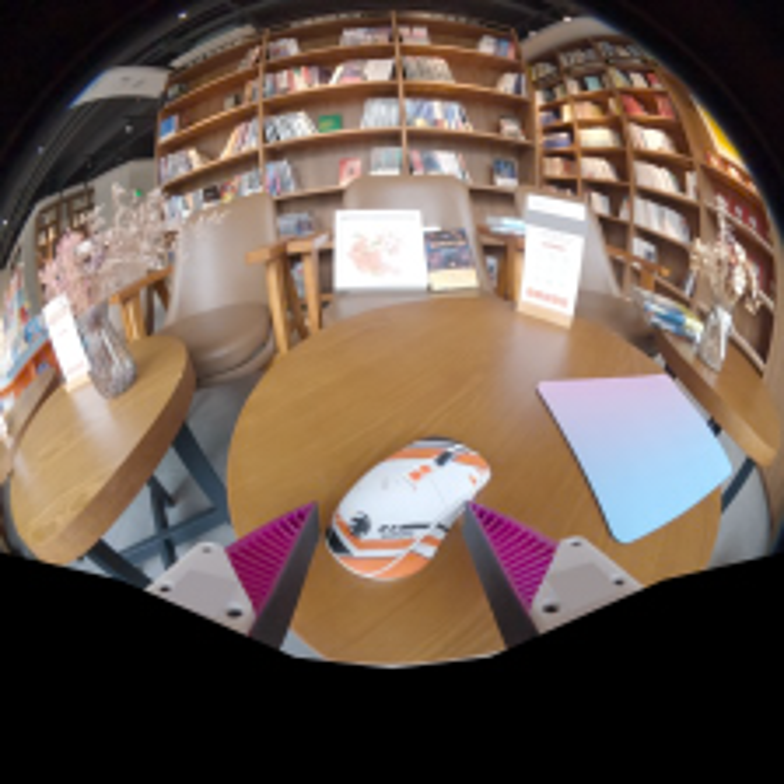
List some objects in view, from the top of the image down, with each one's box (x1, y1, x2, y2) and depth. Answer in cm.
1. dark covered book: [494, 158, 518, 186], 151.0 cm
2. brown leather chair: [322, 175, 494, 326], 89.9 cm
3. brown leather chair: [514, 186, 658, 357], 89.3 cm
4. brown leather chair: [158, 192, 276, 385], 91.0 cm
5. white sign card: [518, 196, 584, 326], 40.6 cm
6. white sign card: [332, 210, 427, 290], 88.8 cm
7. dark covered book: [424, 228, 480, 290], 89.5 cm
8. white orange computer mouse: [326, 438, 490, 581], 17.0 cm

